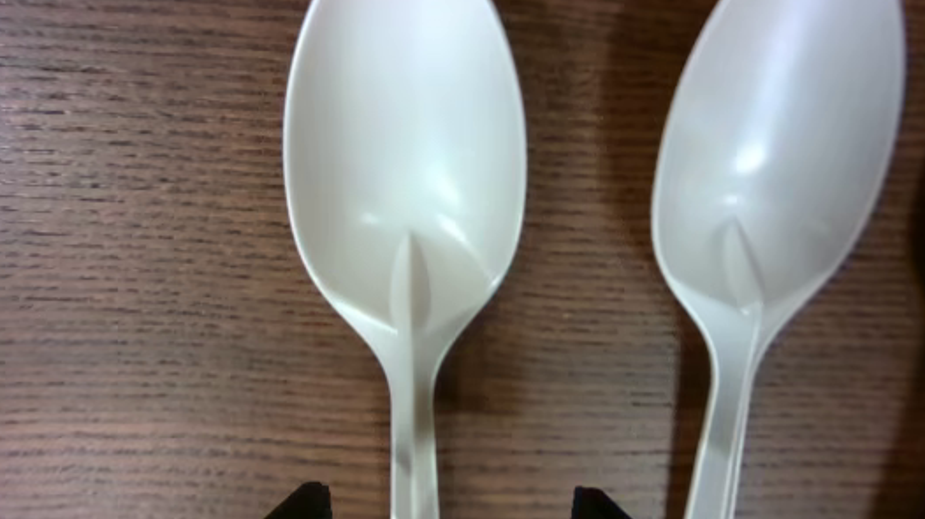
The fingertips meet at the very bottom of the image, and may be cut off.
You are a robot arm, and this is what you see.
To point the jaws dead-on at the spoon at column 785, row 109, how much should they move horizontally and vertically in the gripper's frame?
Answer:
Right by 2.0 inches, then up by 2.4 inches.
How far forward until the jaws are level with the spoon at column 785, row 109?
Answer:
0.7 inches.
